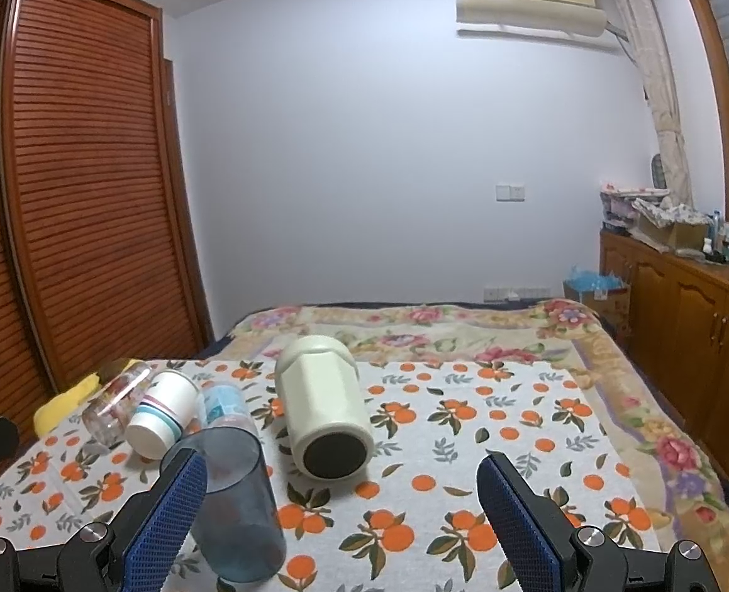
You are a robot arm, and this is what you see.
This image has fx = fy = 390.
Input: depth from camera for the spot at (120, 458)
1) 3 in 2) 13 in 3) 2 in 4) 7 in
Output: 2) 13 in
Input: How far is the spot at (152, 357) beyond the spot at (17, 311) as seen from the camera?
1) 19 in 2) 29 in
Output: 1) 19 in
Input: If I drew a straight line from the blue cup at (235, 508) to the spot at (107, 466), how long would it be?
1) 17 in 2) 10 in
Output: 2) 10 in
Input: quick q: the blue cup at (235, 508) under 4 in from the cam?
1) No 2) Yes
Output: 1) No
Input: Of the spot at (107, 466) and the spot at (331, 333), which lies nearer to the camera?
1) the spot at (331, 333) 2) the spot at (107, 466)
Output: 2) the spot at (107, 466)
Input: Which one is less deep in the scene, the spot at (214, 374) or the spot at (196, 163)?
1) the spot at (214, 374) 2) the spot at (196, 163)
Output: 1) the spot at (214, 374)
